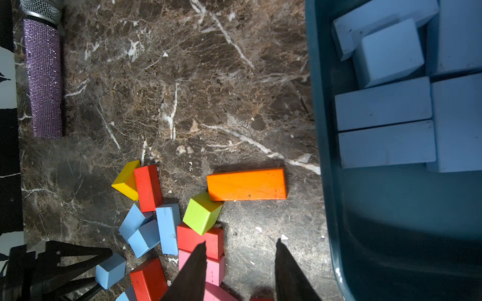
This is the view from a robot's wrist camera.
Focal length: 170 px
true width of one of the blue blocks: 3 cm
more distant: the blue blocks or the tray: the tray
